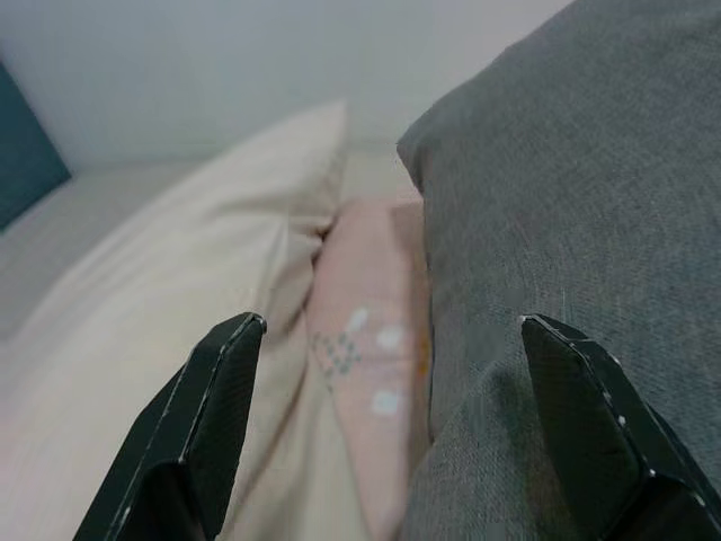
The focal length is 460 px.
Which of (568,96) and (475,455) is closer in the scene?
(475,455)

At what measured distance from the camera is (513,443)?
0.123m

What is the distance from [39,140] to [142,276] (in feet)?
2.954

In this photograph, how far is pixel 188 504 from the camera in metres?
0.071

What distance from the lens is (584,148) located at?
0.558ft

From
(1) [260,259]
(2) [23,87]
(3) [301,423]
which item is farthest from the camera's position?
(2) [23,87]

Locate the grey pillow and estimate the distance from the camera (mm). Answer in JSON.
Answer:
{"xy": [563, 202], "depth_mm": 166}

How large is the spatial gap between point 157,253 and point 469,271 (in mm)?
223

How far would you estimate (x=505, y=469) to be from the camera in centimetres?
12.1

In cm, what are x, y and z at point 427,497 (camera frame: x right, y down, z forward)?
(2.1, 7.1, 14.3)

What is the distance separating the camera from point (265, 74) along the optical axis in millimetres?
859

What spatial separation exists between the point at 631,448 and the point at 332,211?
44.6 cm

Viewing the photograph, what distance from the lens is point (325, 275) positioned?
0.431 meters

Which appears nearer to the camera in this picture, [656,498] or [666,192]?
[656,498]

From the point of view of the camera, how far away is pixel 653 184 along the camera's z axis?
13.6cm

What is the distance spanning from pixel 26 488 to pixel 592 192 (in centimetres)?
25.2

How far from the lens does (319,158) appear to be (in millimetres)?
484

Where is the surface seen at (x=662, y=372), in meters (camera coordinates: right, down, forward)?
(0.069, 0.023, 0.104)
